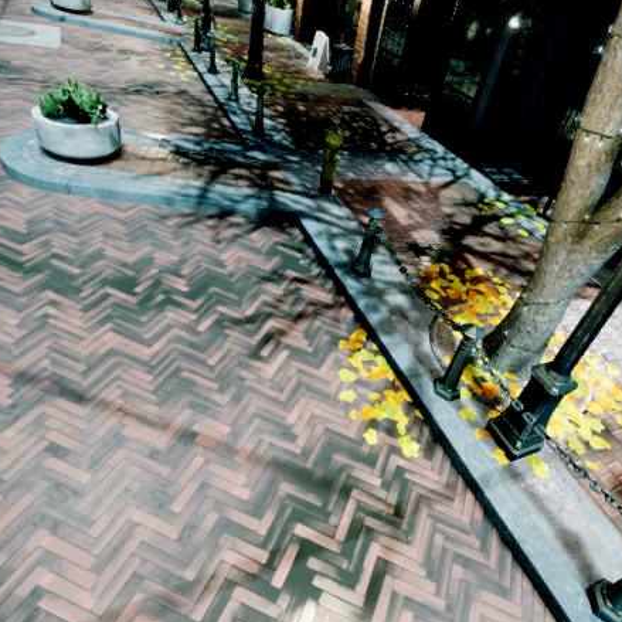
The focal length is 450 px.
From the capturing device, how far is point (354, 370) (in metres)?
4.54

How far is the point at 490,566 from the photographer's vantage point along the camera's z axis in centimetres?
319

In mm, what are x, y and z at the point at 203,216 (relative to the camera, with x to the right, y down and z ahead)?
(-1437, -1303, 6427)

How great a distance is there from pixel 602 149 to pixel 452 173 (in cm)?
590

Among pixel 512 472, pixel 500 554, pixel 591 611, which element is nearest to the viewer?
pixel 591 611

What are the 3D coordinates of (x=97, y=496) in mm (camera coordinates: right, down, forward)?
(-1442, 1272, 3305)

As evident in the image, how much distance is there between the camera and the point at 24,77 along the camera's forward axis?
371 inches

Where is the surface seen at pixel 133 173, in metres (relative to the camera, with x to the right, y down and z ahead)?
(-2.46, -1.95, 6.76)

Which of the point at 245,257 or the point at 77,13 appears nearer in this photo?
the point at 245,257

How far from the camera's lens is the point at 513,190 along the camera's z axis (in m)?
8.92

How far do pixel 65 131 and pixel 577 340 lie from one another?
258 inches

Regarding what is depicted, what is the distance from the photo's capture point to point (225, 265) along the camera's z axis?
5612 mm

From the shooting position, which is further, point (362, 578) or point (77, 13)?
point (77, 13)

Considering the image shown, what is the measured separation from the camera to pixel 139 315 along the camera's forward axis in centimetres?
475

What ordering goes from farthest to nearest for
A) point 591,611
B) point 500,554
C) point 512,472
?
point 512,472 > point 500,554 > point 591,611

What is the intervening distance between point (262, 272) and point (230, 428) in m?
2.28

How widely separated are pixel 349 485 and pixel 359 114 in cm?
991

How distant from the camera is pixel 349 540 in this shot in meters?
3.24

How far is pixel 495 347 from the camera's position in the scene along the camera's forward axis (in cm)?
469

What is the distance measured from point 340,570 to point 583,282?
313 cm

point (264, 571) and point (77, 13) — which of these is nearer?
point (264, 571)

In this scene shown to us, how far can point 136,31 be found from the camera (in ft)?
43.9

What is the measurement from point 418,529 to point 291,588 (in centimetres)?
102
